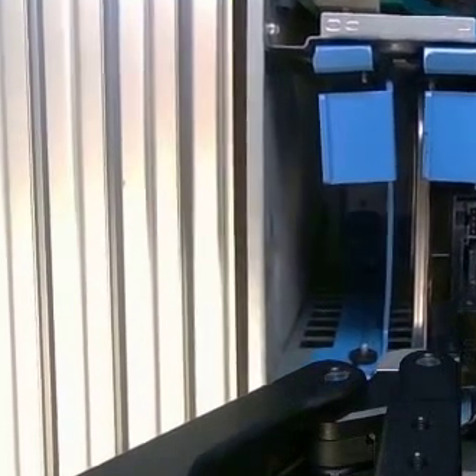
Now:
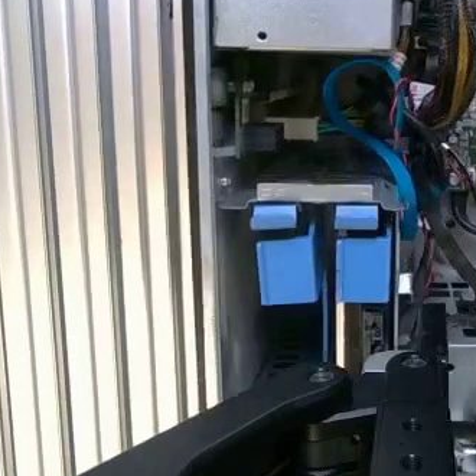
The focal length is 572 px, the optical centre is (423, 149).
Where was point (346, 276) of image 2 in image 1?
[436, 142]
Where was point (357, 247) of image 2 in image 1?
[451, 102]
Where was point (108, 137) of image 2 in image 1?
[113, 57]
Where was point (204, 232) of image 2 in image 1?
[251, 65]
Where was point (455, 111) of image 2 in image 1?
out of view
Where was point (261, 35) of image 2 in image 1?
out of view
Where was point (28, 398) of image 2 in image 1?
[5, 376]
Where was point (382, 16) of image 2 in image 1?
out of view
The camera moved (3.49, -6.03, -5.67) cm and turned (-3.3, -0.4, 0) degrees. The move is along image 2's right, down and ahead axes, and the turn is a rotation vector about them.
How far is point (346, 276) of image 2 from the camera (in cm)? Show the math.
In image 1: (436, 142)
Lens distortion: small
With the camera's turn undone = (436, 142) rotated by (3.3, 0.4, 0) degrees = (440, 109)
Shift in y = 109 - 276 = -167 px
Pixels from centre = 109 - 149 = -40 px
Depth = (focal length · move down - pixels from centre · move ahead) / shift = (572 · (-6.03) - (-40) · (-5.67)) / (-167) = (-3449.16 - 226.8) / (-167) = -3675.96 / (-167) = 22.0 cm
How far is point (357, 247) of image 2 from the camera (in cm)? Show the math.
In image 1: (451, 102)
Lens distortion: small
With the camera's turn undone = (451, 102) rotated by (3.3, 0.4, 0) degrees = (455, 69)
Shift in y = 69 - 247 = -178 px
Pixels from centre = 69 - 149 = -80 px
Depth = (focal length · move down - pixels from centre · move ahead) / shift = (572 · (-6.03) - (-80) · (-5.67)) / (-178) = (-3449.16 - 453.6) / (-178) = -3902.76 / (-178) = 21.9 cm
